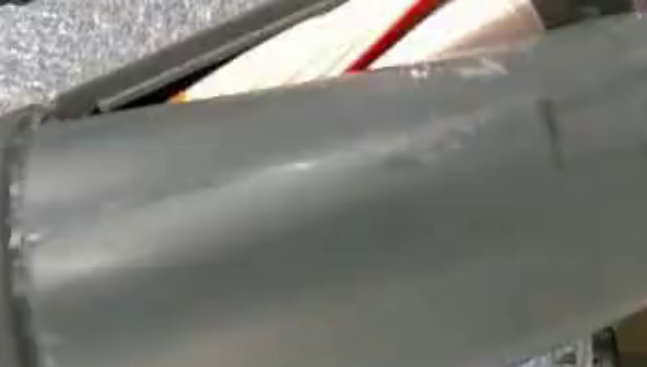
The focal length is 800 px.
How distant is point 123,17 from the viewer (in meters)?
1.028

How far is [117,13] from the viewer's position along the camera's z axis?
3.390 ft

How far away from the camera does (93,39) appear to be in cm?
107.2

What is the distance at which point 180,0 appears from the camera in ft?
3.137
